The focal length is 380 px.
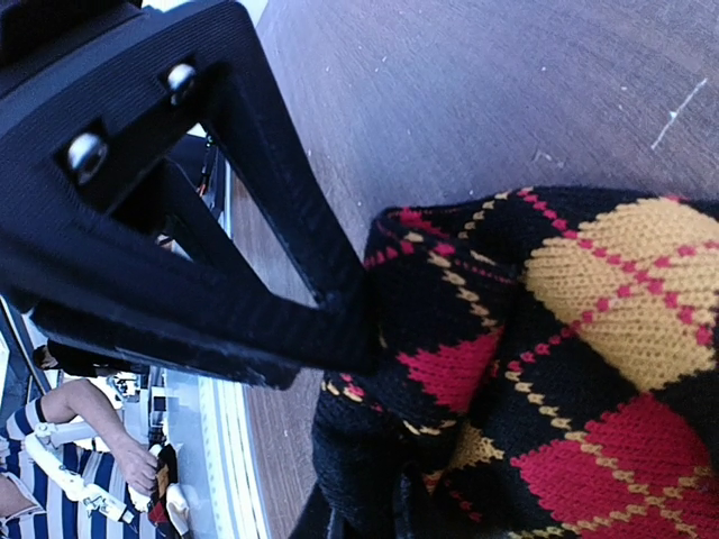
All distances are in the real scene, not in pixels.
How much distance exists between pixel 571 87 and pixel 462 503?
91 millimetres

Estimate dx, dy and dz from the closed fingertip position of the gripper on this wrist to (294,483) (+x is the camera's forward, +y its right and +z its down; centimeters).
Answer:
(5.3, -3.2, 3.9)

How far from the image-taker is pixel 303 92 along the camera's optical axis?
0.590 ft

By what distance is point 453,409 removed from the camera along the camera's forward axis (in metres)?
0.065

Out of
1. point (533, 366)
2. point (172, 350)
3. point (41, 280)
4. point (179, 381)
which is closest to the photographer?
point (41, 280)

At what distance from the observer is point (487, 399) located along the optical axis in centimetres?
6.7

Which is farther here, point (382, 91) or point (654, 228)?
point (382, 91)

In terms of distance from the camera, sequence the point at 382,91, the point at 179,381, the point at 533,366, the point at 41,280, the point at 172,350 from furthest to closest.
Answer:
1. the point at 179,381
2. the point at 382,91
3. the point at 172,350
4. the point at 533,366
5. the point at 41,280

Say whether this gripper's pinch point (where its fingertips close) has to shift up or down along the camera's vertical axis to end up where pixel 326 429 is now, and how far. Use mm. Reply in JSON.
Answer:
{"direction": "up", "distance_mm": 21}

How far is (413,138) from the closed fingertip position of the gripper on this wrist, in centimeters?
9.2

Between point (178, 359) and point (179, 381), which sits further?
point (179, 381)

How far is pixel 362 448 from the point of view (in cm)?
6.8

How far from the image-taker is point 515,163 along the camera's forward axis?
7.4 centimetres

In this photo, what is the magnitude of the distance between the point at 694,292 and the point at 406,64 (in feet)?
0.340

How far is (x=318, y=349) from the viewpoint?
0.063 metres

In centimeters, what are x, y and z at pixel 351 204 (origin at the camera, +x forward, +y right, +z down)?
(12.8, -0.5, -2.1)

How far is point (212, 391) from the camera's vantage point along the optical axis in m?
0.266

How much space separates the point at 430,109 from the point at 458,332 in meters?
0.066

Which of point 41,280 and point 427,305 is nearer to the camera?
point 41,280

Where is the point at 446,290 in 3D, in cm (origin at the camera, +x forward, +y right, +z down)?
(6.1, 1.3, 0.4)

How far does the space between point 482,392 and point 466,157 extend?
5.3cm

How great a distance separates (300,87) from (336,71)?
0.042 meters

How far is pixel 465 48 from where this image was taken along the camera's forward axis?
0.088m

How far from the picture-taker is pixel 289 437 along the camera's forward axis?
0.501 feet

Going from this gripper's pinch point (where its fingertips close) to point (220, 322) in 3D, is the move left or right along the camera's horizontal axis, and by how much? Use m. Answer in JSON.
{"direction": "left", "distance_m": 0.023}

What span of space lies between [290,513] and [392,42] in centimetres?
19.9

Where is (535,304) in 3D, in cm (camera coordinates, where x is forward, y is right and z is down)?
(6.2, 3.0, 0.7)
